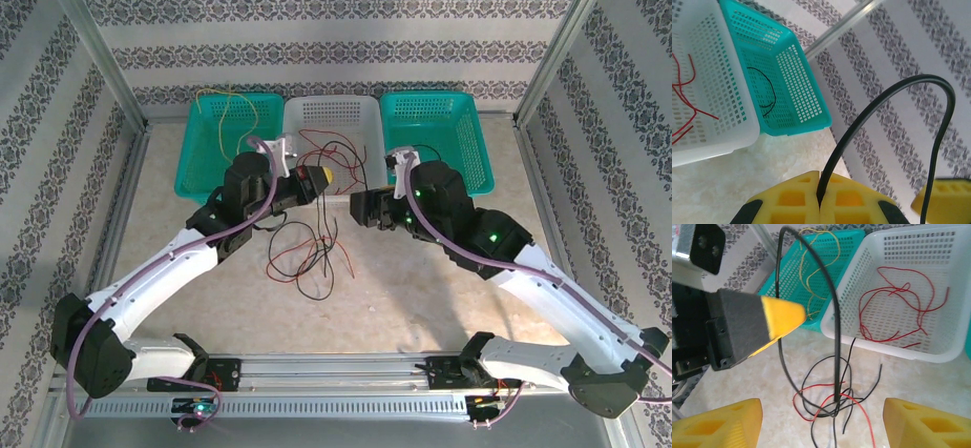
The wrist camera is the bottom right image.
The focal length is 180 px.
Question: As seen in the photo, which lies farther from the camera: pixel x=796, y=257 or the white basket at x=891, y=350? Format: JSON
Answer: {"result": "pixel x=796, y=257"}

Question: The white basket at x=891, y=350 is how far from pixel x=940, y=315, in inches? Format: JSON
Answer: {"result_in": 7.5}

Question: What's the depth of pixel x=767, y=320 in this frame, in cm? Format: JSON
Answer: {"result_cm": 13.9}

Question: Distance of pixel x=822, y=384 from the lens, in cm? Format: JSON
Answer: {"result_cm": 45.0}

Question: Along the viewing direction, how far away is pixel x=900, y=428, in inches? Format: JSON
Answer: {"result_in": 3.0}

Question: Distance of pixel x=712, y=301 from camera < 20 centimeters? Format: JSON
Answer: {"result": true}

